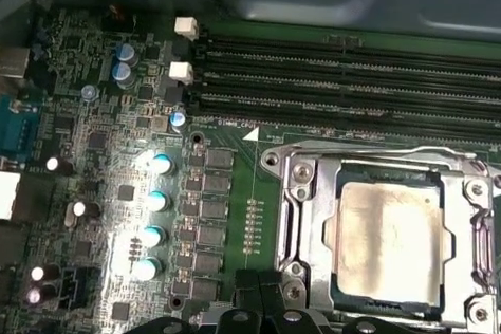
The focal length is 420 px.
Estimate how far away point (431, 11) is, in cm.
17.2
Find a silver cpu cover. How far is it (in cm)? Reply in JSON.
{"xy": [386, 233], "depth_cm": 16.0}
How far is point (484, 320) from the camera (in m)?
0.154
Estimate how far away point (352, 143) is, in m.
0.176
